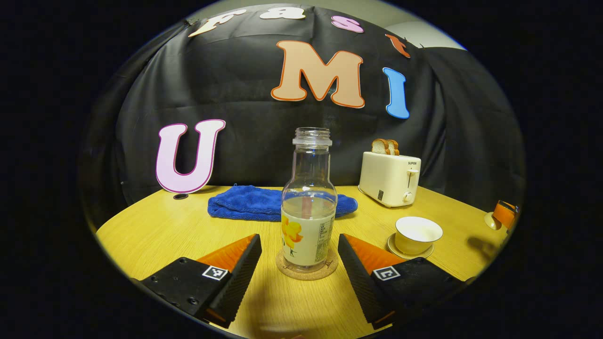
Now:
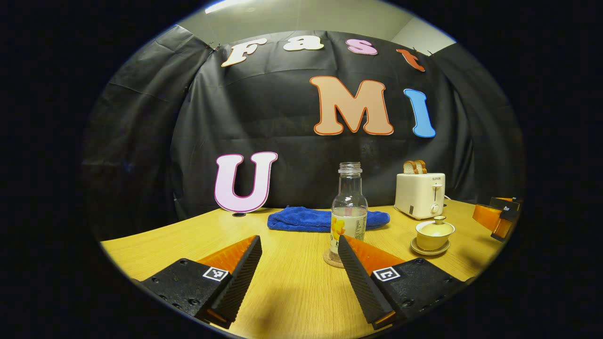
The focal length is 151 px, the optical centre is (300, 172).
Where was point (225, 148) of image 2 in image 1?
[170, 118]
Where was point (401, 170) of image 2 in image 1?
[369, 148]
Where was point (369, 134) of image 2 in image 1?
[336, 104]
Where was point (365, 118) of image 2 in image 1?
[334, 87]
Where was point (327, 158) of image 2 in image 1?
[283, 127]
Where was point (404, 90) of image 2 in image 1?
[383, 68]
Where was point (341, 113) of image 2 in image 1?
[306, 79]
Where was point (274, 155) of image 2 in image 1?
[221, 123]
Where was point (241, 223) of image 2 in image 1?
[184, 208]
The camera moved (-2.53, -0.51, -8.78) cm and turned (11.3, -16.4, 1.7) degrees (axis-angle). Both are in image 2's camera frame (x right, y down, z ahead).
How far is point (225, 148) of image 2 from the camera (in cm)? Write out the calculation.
Same point in image 1: (170, 118)
Lens distortion: too large to triangulate
Depth: about 60.6 cm
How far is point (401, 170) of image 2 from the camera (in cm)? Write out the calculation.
Same point in image 1: (369, 148)
Lens distortion: too large to triangulate
Depth: about 55.9 cm
